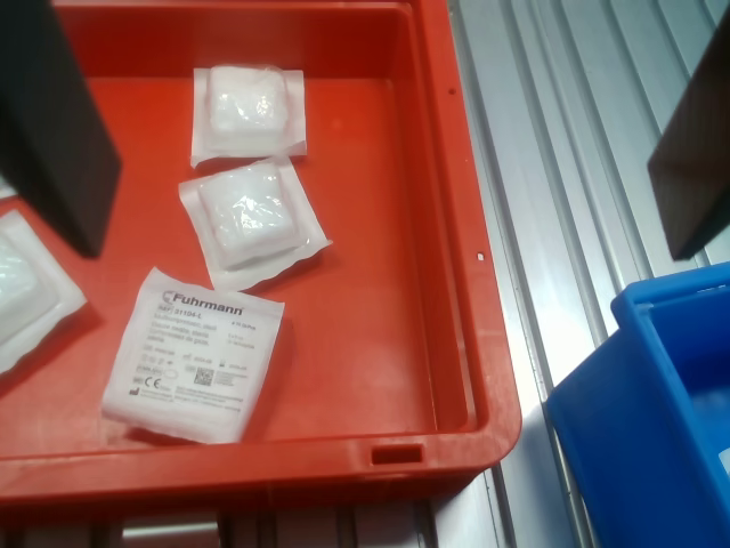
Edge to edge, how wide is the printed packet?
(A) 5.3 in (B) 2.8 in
B

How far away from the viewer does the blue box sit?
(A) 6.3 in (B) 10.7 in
B

